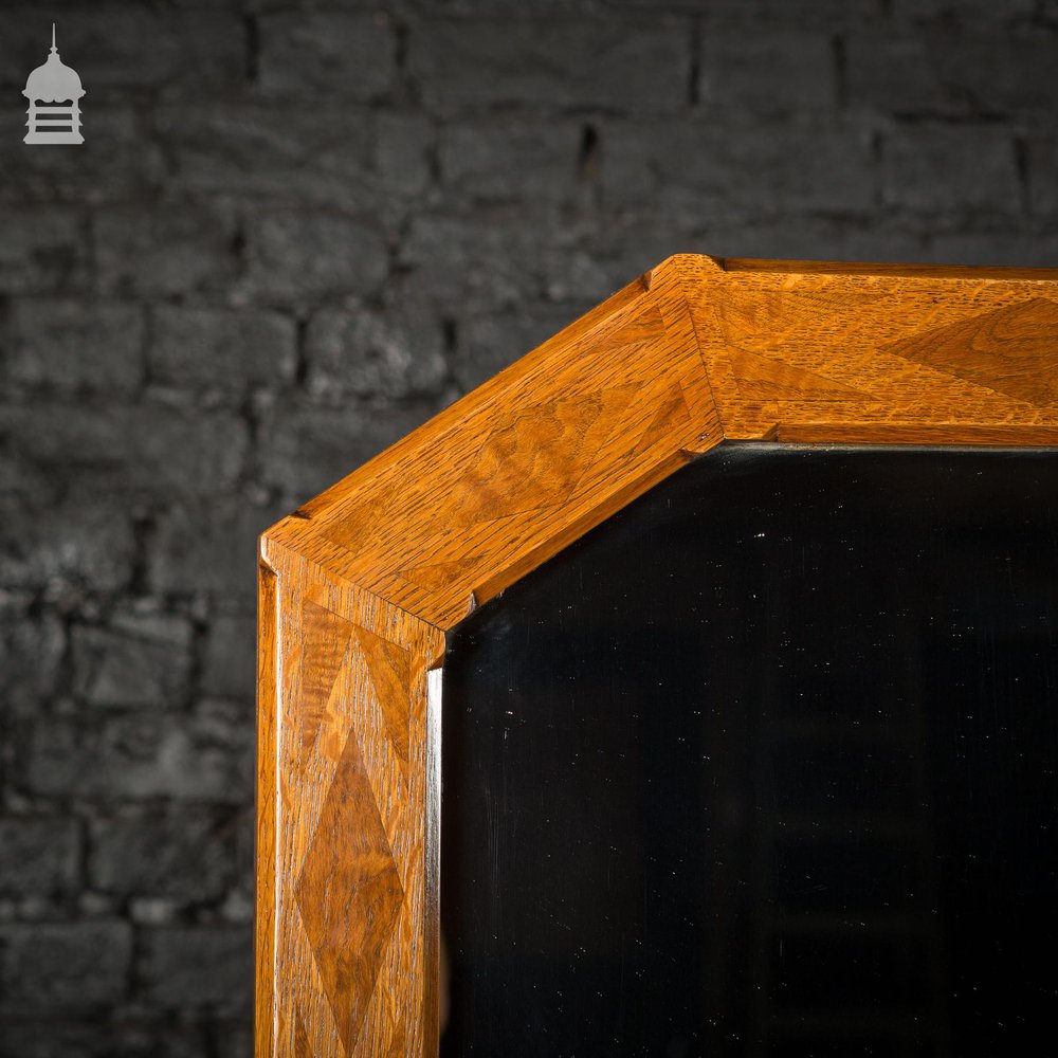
teleop here, will the diamond inlay @ 350,894 fit between the pads at 20 mm open? Yes or no?
Answer:
No
Give an estimate of the overall length of the diamond inlay @ 350,894. (Unit: millimeters) Just the number.
Answer:
117
How long do you think the grey brick @ 551,64 is? (Unit: millimeters) Just the number.
Answer:
216
Is the grey brick @ 551,64 nearer the camera than the diamond inlay @ 350,894, or is it the reverse?
Answer:
diamond inlay
What's the straight distance from the grey brick @ 551,64 over to the diamond inlay @ 350,894? (Unit: millimeters) Just the number.
Answer:
766
